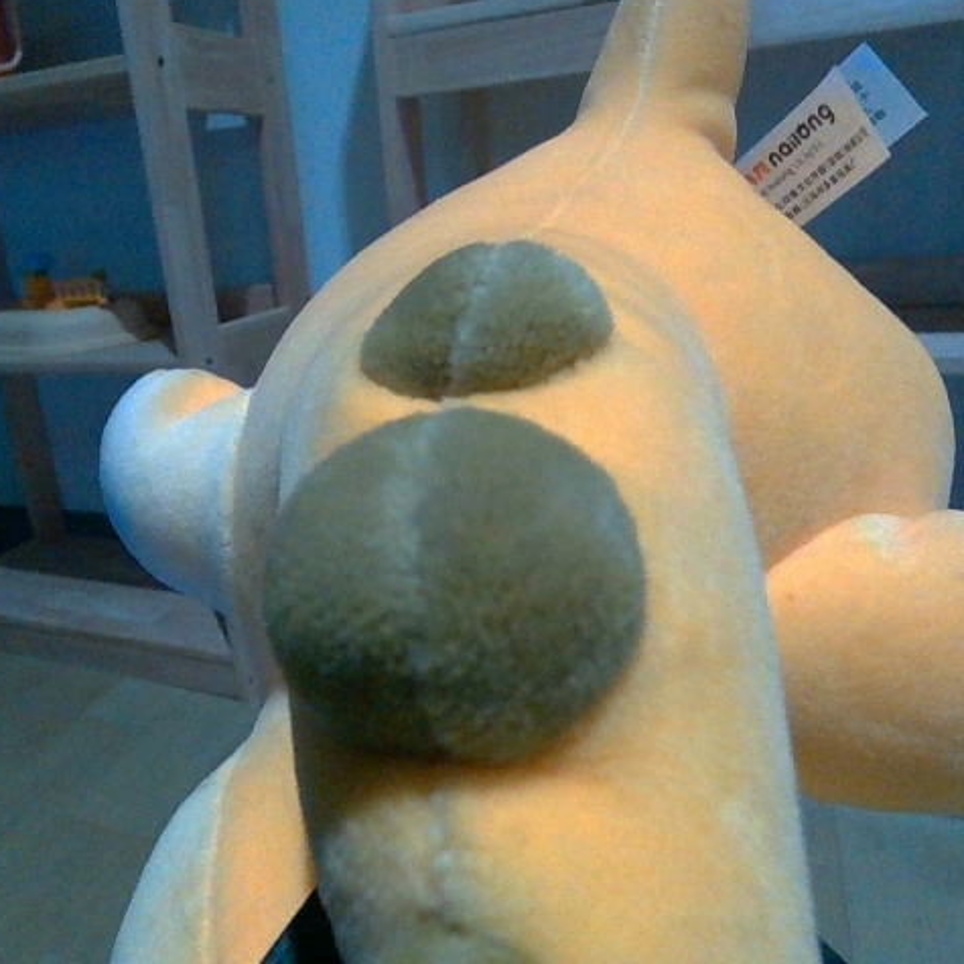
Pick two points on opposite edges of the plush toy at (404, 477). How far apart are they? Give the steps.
True span: about 15.7 cm
Edges: (104, 480), (948, 474)
Apparent span = sqrt((948 - 104)^2 + (480 - 474)^2) = 844 px
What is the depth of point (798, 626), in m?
0.110
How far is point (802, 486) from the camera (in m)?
0.115
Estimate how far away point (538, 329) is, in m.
0.071
